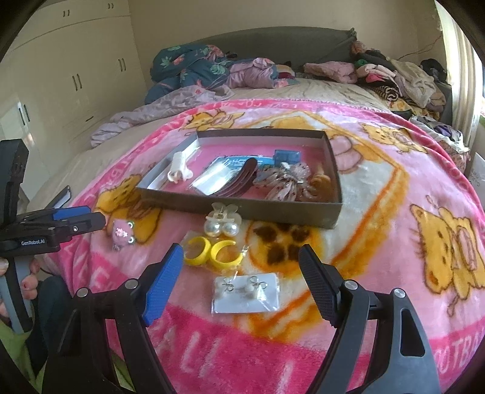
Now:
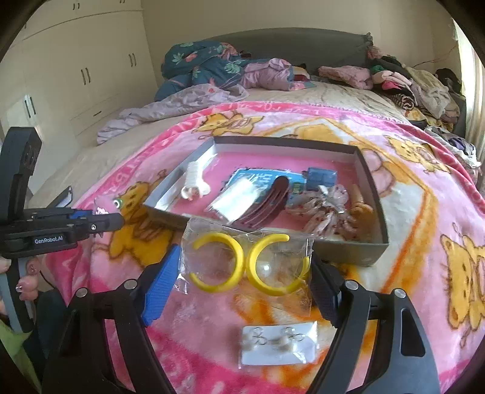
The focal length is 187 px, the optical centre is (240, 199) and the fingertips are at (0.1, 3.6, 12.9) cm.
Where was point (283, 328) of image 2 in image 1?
[249, 277]
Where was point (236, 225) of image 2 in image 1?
[211, 197]
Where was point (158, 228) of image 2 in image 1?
[149, 207]
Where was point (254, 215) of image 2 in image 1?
[227, 189]
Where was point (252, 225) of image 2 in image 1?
[224, 196]
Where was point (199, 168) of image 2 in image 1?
[183, 157]
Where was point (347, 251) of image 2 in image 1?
[305, 212]
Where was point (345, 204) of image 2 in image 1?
[306, 177]
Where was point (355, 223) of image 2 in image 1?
[315, 192]
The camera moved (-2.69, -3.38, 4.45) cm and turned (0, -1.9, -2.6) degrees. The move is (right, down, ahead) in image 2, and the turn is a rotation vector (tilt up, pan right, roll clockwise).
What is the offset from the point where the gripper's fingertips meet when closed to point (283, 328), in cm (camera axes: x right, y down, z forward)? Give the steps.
Same point in image 1: (249, 277)
Lens distortion: too large to triangulate
Estimated depth ~ 13.1 cm
Right of the camera ~ 3.7 cm
Down from the camera ~ 11.2 cm
Offset = (right, down, depth) - fingertips = (3.7, 11.2, 13.1) - (0.1, 3.6, 12.9) = (3.6, 7.6, 0.2) cm
Between the fingers? no
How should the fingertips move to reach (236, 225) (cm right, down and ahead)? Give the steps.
Same point in image 1: (211, 197)
Lens distortion: small
With the camera's turn undone = (211, 197) rotated by (0, 1.9, 2.6) degrees = (217, 196)
Disparity in y = 196 - 225 = -29 px
Pixels from centre = 196 - 199 = -3 px
Depth = (focal length * move down - pixels from centre * move ahead) / disparity = (187 * (-3.38) - (-3) * 4.45) / (-29) = (-632.06 - (-13.35)) / (-29) = -618.71 / (-29) = 21.3 cm
Right of the camera = (x - centre x) * depth / focal length = (236 - 240) * 21.3 / 187 = -0.5 cm
Down from the camera = (y - centre y) * depth / focal length = (225 - 199) * 21.3 / 187 = 3.0 cm
Offset = (right, down, depth) - fingertips = (-0.5, 3.0, 21.3) - (0.1, 3.6, 12.9) = (-0.6, -0.6, 8.4) cm
Between the fingers? no
